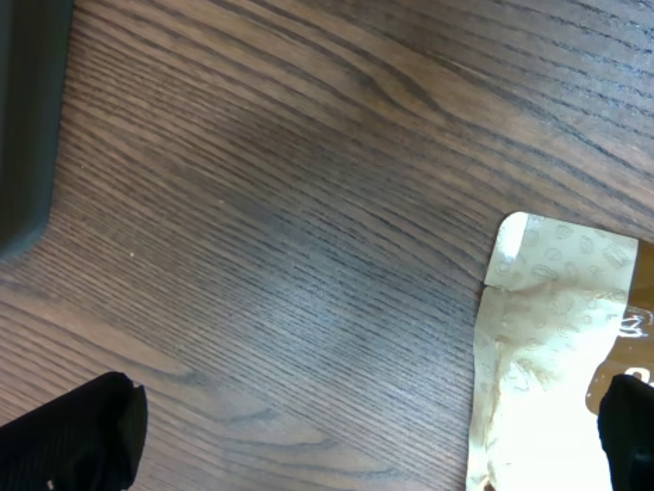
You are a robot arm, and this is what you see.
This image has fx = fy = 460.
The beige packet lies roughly 4 in from the fingertips.
